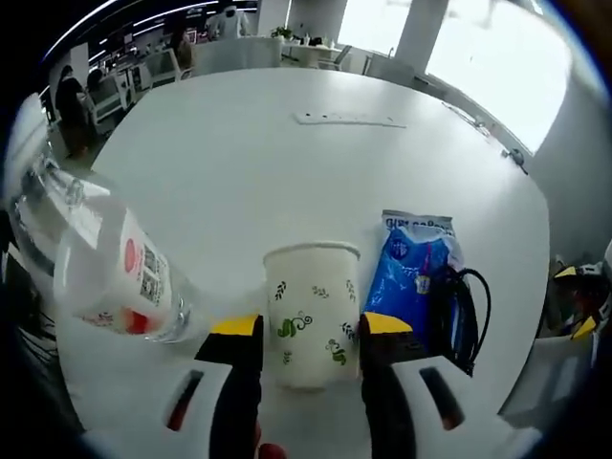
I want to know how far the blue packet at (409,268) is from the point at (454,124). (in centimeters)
Approximately 91.7 cm
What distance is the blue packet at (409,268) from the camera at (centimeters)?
Approximately 16.8 cm
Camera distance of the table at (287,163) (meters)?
Approximately 0.256 m
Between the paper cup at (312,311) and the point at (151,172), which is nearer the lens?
The paper cup at (312,311)
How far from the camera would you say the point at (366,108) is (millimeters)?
Approximately 450 mm
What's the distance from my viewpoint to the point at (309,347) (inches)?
Approximately 3.4 in
